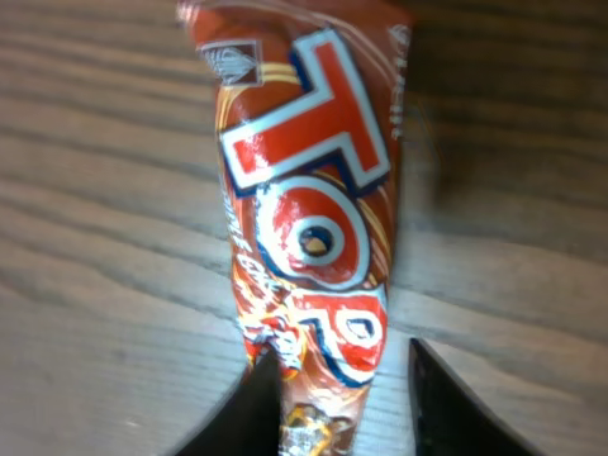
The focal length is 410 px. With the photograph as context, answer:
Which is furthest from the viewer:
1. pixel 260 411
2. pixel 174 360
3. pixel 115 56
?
pixel 174 360

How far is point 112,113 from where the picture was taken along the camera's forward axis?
125mm

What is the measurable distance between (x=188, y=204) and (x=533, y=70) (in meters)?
0.104

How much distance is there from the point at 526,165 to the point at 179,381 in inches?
5.58

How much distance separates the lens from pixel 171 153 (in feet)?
0.413

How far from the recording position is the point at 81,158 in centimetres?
13.3

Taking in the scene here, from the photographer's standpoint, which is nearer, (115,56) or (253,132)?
(253,132)

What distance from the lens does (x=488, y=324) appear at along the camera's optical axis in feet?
0.409

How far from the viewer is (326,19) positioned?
0.251 ft

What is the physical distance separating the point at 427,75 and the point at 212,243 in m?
0.082

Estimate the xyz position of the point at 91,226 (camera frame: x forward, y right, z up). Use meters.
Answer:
(0.142, -0.070, 0.001)

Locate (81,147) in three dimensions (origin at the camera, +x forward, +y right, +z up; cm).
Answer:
(13.2, -6.9, 2.5)

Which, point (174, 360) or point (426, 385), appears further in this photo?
point (174, 360)

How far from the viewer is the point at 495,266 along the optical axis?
117 mm

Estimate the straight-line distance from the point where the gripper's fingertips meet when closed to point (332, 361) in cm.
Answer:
0.4

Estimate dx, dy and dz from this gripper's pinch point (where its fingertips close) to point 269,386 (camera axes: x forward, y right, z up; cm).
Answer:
(-2.0, -1.3, 0.6)

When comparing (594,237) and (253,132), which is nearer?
(253,132)

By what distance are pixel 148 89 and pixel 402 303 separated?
0.099 meters

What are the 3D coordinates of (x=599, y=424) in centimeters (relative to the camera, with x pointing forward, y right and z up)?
(12.9, 9.9, -6.6)

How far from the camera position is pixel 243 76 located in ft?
0.256

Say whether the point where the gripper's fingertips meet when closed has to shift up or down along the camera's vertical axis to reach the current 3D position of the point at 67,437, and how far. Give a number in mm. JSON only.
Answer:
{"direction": "down", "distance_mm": 58}

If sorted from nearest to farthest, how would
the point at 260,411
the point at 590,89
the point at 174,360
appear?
the point at 260,411 → the point at 590,89 → the point at 174,360

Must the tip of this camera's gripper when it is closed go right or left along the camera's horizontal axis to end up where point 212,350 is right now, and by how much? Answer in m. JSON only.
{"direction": "left", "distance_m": 0.039}

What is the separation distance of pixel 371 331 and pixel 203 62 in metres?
0.084

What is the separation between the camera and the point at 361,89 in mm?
79

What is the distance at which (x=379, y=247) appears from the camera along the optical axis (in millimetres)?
89

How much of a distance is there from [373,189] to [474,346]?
0.075m
